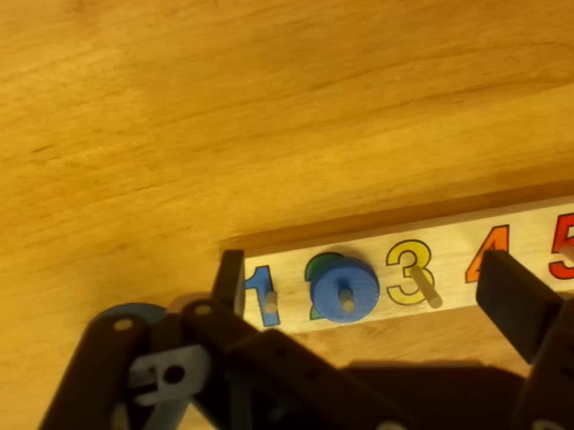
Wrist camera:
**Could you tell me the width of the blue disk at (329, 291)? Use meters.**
around 0.039 m

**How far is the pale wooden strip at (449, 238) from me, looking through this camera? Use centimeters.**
around 23.9 cm

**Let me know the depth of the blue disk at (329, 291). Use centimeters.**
around 23.9 cm

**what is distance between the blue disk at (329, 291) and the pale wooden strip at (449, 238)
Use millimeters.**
around 72 mm

